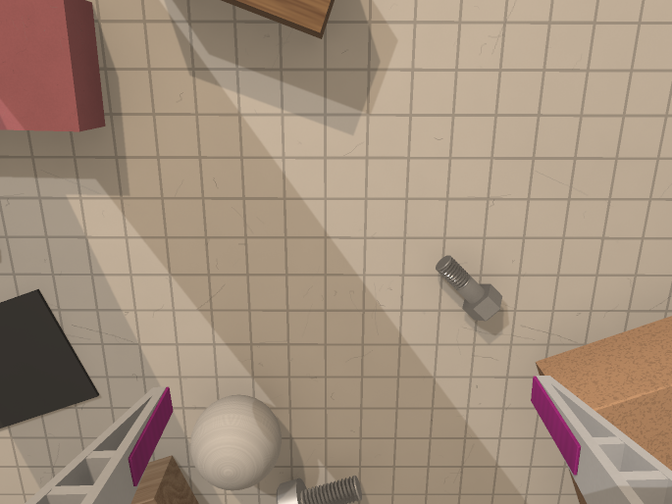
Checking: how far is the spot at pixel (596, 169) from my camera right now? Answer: Approx. 29.3 cm
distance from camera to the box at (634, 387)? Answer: Approx. 27.9 cm
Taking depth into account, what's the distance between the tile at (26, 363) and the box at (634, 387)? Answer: Approx. 35.1 cm
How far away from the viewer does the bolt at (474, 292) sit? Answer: Approx. 29.9 cm
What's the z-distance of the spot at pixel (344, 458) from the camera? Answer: Approx. 35.2 cm
